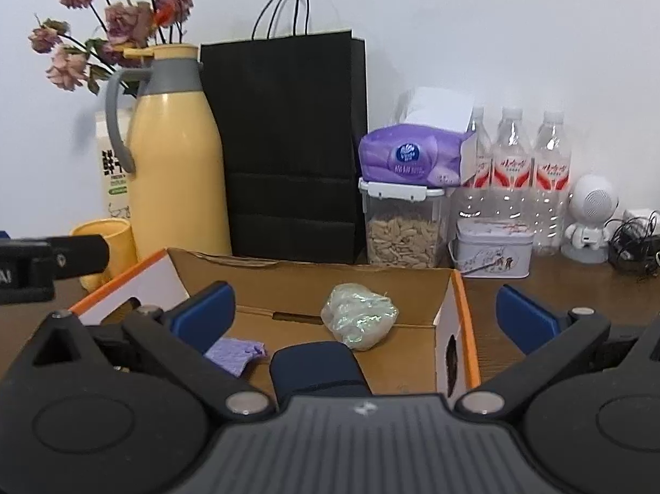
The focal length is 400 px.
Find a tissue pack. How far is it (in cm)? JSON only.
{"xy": [421, 155], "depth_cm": 48.7}
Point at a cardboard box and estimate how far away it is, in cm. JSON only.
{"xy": [427, 352], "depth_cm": 35.8}
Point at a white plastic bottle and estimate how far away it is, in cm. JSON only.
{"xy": [550, 194], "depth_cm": 55.7}
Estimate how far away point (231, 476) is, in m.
0.04
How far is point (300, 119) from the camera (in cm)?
54.1
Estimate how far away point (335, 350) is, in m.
0.32
